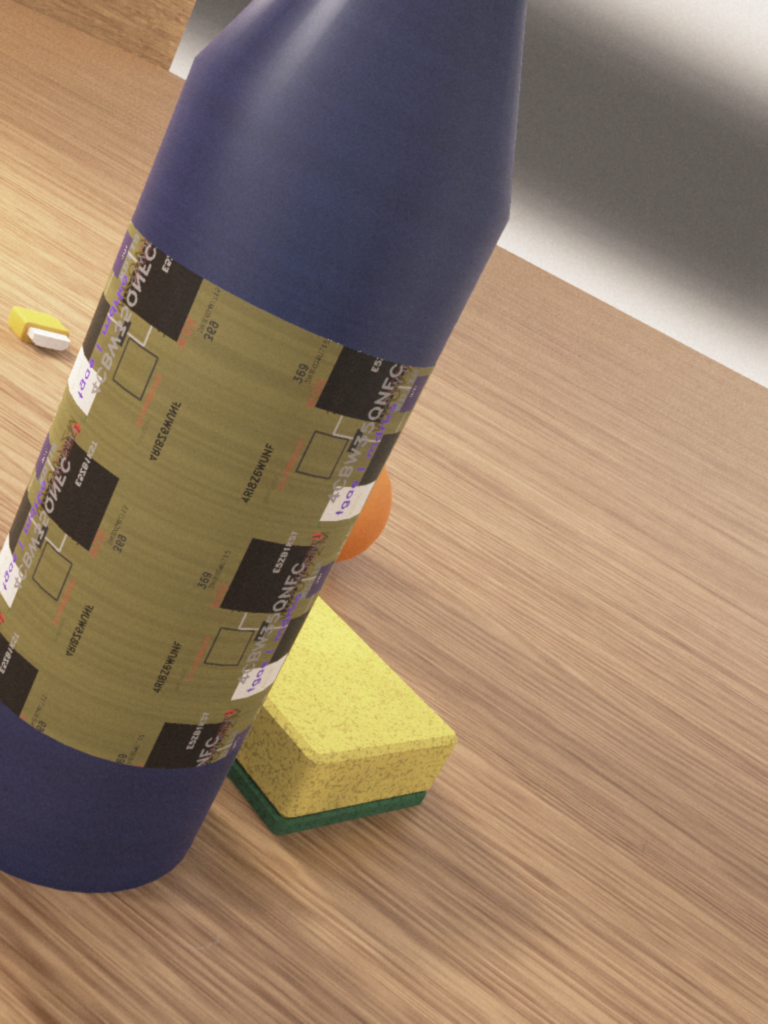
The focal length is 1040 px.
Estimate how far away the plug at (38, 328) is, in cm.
57.0
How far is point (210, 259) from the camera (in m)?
0.204
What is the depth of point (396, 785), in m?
0.338
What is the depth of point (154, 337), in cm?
21.2
